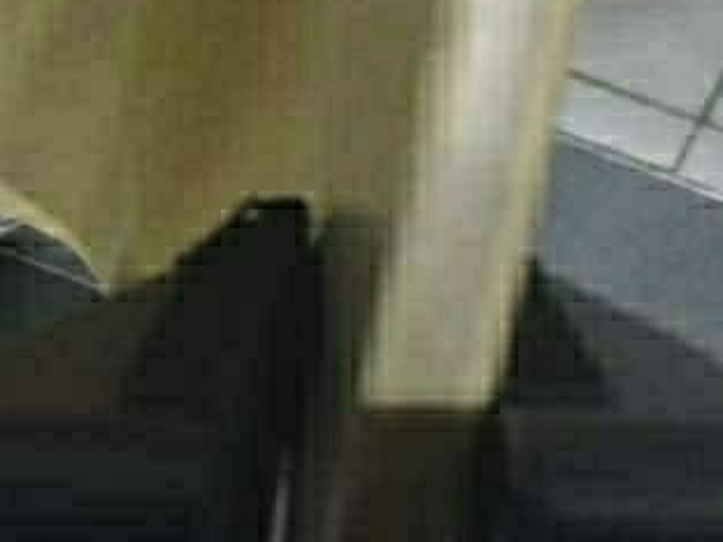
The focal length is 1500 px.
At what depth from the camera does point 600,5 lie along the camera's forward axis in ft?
2.792

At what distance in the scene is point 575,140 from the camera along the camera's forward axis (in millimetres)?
905

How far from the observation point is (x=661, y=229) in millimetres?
927

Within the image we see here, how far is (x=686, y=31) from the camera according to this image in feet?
2.789

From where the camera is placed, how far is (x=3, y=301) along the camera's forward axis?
3.459ft
